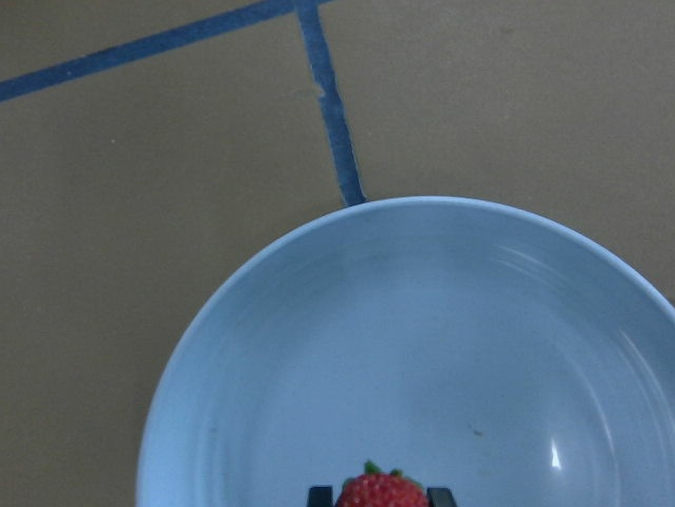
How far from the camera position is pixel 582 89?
0.197m

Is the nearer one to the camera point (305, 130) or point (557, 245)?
point (557, 245)

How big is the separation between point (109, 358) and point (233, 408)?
61 millimetres

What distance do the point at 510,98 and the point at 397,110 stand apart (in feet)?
0.152

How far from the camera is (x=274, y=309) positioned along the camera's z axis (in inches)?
7.49

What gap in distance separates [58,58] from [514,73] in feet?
0.679

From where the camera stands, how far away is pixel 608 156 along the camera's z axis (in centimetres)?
19.3

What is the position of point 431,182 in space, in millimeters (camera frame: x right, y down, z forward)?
(38, -29, 200)

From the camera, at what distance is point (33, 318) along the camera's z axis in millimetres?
215

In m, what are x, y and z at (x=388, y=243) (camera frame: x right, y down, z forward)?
(0.020, -0.004, 0.186)

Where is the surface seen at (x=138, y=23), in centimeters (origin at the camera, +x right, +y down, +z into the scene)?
(-9.2, -10.7, 22.6)

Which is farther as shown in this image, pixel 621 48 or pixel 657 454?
pixel 621 48

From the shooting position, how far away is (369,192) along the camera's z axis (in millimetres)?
203

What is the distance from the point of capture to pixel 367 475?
14.9 cm

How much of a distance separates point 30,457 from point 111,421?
0.130 ft

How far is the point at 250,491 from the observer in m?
0.188

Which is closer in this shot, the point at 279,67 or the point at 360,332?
the point at 360,332

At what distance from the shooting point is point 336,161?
0.678ft

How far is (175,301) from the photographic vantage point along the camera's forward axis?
0.208m

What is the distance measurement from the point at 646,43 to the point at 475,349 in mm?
142

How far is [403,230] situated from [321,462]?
9.4 centimetres
